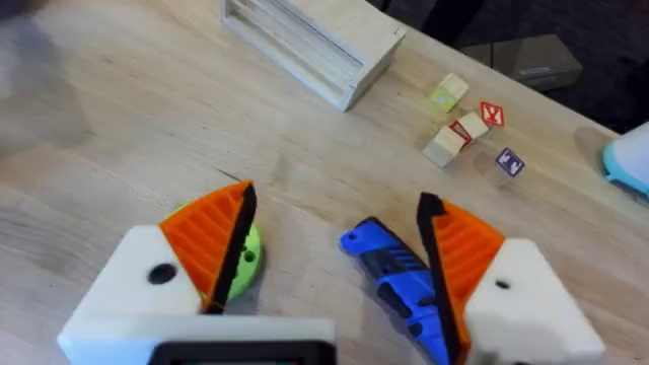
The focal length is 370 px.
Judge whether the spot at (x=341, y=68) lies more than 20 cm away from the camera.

Yes.

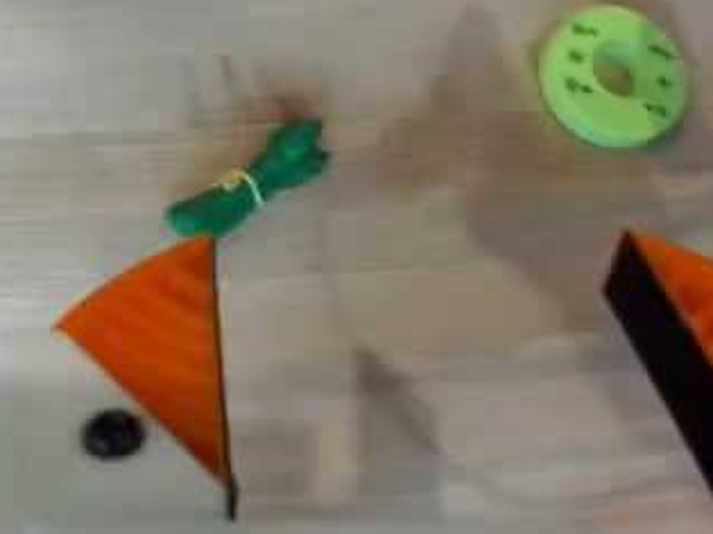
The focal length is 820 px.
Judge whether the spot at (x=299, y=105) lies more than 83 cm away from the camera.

No.

